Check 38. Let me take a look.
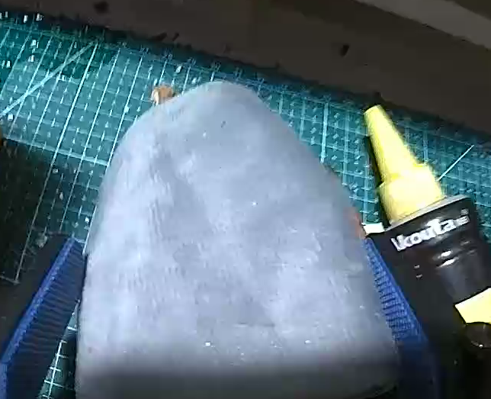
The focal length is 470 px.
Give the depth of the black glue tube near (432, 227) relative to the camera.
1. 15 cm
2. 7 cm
1
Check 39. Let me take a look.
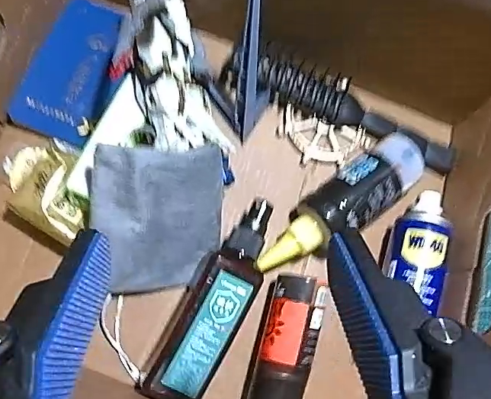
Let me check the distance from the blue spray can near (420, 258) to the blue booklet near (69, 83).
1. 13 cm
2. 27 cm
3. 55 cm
2
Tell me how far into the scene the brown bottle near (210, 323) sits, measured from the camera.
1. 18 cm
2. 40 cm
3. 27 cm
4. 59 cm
3
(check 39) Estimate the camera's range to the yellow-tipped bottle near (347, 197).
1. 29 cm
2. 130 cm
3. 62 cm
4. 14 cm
1
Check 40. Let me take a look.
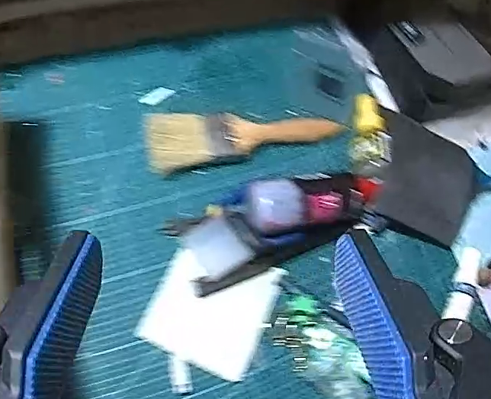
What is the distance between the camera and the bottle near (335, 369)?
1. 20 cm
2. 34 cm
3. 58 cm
2
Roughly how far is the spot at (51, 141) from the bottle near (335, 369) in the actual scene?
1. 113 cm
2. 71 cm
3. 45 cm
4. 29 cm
4
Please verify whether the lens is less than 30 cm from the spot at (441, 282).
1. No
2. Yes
1
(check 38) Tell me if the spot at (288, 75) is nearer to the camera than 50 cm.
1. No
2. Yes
2
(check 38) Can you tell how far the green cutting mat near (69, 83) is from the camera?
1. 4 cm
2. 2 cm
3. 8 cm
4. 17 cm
4
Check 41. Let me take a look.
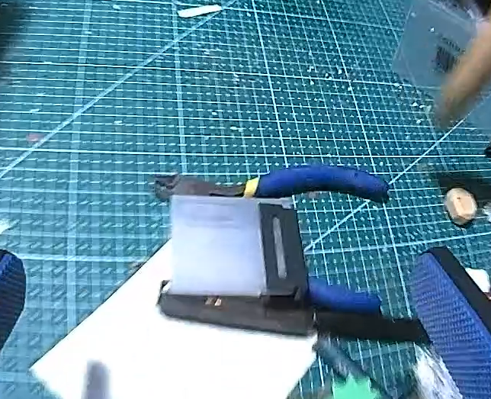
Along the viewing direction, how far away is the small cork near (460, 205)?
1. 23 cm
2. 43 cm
1
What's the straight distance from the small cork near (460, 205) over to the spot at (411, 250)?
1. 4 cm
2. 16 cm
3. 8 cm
1
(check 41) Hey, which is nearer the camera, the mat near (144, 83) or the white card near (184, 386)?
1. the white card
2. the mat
1
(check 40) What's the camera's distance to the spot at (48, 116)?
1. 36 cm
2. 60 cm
1
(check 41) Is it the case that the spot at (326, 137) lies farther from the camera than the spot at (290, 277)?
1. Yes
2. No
1
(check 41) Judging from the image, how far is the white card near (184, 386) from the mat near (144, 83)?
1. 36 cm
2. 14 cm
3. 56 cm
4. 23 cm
2
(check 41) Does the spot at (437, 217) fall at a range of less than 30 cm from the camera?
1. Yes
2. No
1
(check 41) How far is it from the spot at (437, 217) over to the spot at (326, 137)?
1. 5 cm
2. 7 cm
2
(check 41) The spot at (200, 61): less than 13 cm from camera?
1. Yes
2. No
2
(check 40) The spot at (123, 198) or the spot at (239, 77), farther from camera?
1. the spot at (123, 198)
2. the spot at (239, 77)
2
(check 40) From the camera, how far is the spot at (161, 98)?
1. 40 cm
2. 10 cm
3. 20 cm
1
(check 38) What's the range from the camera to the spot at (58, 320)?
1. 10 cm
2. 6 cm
1
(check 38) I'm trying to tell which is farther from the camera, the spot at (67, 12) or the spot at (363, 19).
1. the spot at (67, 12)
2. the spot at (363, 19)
2
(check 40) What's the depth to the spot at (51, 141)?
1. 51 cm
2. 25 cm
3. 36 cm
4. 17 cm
3
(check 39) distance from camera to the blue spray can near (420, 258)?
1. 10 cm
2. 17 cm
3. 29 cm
3
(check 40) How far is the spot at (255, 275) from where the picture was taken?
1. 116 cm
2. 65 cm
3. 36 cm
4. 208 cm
3
